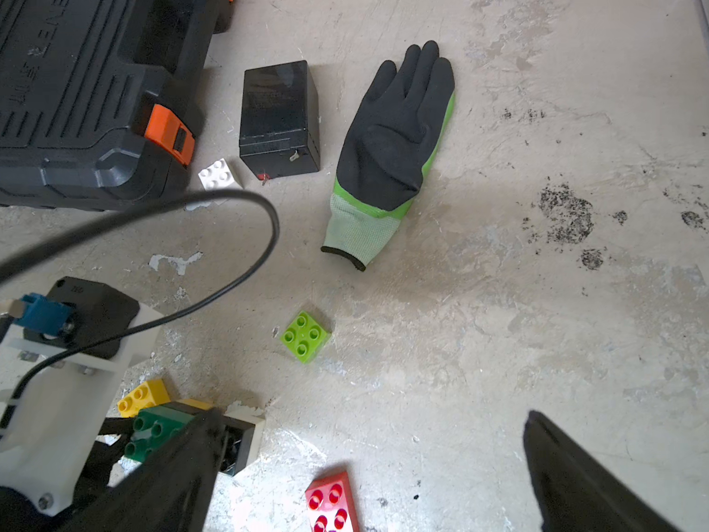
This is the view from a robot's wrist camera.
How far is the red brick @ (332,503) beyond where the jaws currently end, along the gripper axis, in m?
Still 0.072 m.

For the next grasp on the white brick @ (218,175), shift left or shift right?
From what I can see, left.

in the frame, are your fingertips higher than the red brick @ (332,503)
Yes.

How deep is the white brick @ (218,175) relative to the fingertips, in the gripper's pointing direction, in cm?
26.8 cm in the pointing direction.

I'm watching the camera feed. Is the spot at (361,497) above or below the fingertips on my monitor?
The spot at (361,497) appears below the fingertips in the image.

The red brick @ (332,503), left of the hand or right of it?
Left, I think.

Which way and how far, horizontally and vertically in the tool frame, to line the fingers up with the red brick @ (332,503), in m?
Move 0.027 m left and 0.179 m down.

